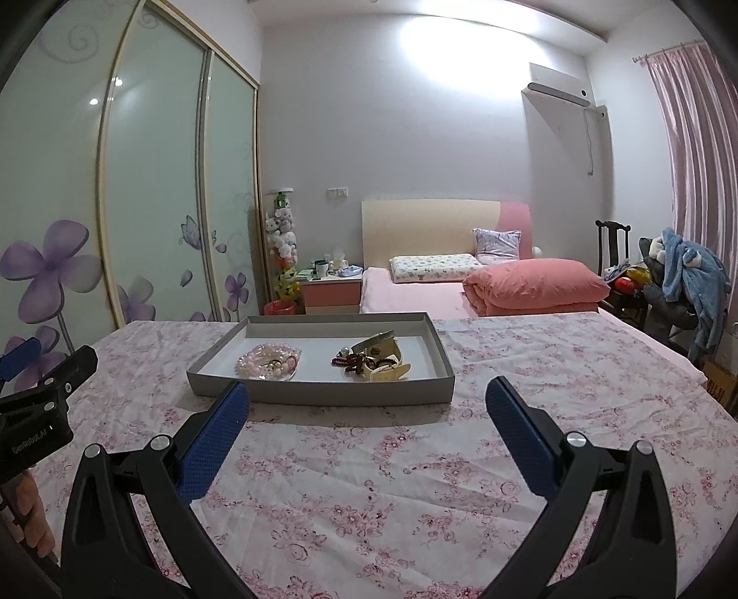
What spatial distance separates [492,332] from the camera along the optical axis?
465mm

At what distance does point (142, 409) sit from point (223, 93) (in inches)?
83.29

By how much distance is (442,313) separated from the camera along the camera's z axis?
1393mm

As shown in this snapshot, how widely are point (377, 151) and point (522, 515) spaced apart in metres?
2.433

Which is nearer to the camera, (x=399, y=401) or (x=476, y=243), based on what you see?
(x=399, y=401)

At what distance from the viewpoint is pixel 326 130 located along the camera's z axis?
209.6 cm

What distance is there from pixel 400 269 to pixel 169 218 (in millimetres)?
1492

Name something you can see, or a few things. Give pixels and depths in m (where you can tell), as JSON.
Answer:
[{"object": "grey tray", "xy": [323, 391], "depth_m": 0.292}, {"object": "pink bracelets", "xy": [267, 361]}]

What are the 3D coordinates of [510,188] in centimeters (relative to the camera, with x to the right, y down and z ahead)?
(126.2, -98.4, 217.3)

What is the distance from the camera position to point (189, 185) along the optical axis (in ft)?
4.283

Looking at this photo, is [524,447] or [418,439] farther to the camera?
[418,439]

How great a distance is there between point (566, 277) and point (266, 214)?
2162mm

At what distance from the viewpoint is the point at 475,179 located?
217.3 centimetres

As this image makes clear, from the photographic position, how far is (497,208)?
7.104ft

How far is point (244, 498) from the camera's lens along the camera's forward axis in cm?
17.4

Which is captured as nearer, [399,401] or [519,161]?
[399,401]

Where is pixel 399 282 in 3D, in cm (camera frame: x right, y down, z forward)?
(20.4, -11.5, 191.6)

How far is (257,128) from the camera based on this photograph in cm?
205.6
